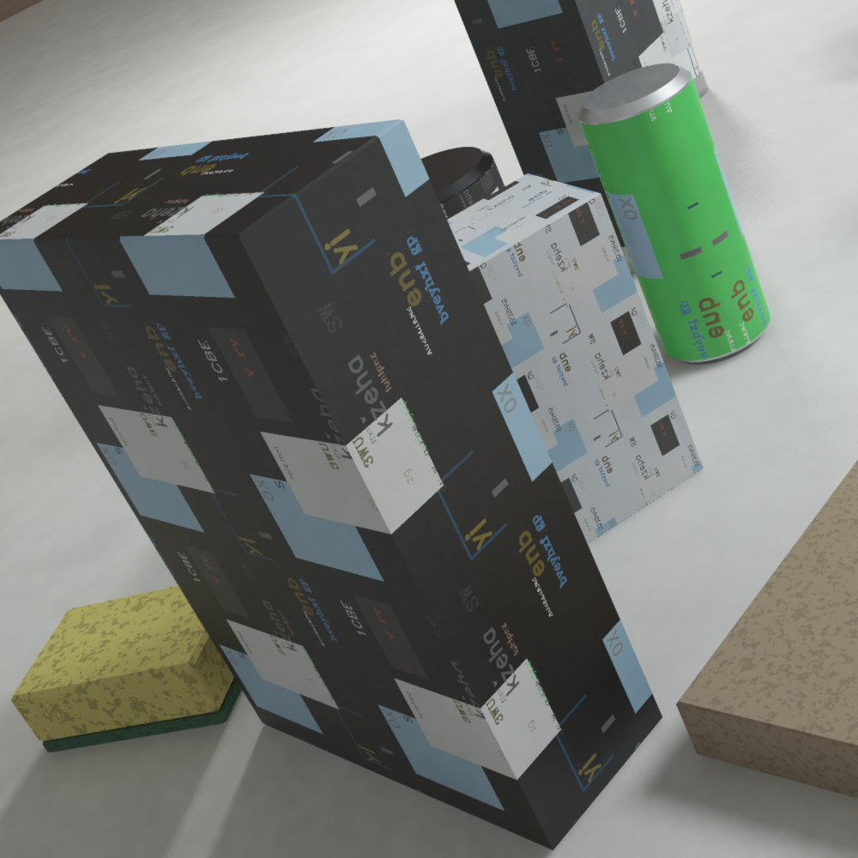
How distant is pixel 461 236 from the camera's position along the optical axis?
1.800 feet

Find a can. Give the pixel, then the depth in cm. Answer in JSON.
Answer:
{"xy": [675, 213], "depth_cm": 61.9}

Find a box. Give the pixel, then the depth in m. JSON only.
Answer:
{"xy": [336, 461], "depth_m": 0.378}

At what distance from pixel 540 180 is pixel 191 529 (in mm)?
205

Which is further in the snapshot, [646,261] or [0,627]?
[0,627]

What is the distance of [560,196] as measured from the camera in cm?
54.1

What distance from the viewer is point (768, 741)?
420mm

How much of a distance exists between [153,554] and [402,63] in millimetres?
852

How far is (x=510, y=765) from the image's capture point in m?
0.423

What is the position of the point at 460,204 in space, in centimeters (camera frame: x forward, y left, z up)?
(68.2, -1.5, 11.0)

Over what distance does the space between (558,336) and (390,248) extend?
7.02 inches

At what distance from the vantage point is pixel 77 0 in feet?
11.173

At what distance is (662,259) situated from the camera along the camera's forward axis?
24.91 inches

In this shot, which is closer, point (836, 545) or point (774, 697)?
point (774, 697)

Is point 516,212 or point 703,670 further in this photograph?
point 516,212

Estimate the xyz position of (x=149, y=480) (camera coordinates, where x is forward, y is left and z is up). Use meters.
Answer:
(0.481, 0.097, -0.018)

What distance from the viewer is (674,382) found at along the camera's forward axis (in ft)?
2.163

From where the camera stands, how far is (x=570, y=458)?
55.9 centimetres

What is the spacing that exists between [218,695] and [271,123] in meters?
0.985
